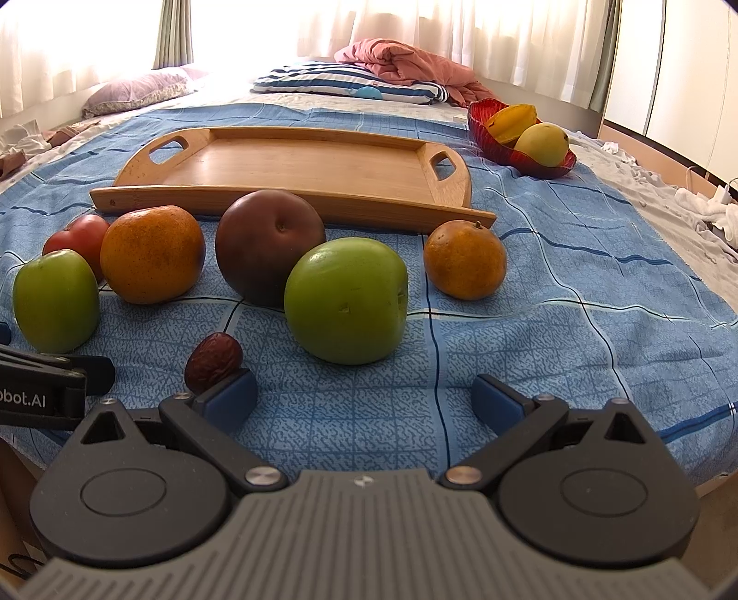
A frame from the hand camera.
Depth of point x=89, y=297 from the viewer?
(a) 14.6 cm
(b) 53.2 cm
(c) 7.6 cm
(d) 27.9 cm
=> a
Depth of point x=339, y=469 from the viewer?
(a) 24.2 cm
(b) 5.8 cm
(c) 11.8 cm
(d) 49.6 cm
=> c
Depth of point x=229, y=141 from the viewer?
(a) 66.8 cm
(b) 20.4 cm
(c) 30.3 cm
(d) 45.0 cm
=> d
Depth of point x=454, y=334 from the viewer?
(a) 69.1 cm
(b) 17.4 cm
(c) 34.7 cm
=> b
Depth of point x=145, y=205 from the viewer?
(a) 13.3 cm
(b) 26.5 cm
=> b
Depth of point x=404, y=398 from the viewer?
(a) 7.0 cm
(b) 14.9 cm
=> b
